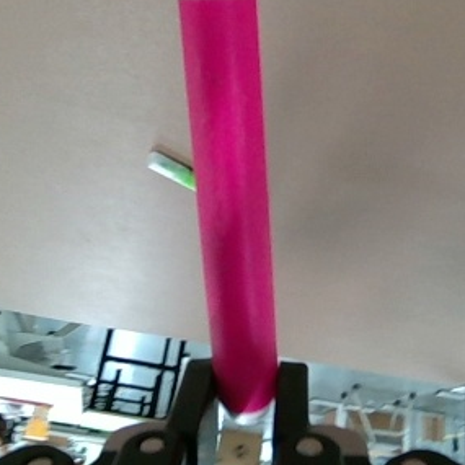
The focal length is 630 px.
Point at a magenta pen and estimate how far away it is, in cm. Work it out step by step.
Position in the image: (221, 170)
Opposite edges: (187, 98), (263, 91)
Size in the image = sqrt((263 - 187)^2 + (98 - 91)^2) = 76 px
True size: about 1.5 cm
Depth = focal length * true size / size in the image = 630 * 1.5 / 76 = 12.4 cm
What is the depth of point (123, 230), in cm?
72.5
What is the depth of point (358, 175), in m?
0.543
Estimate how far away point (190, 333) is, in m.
1.129
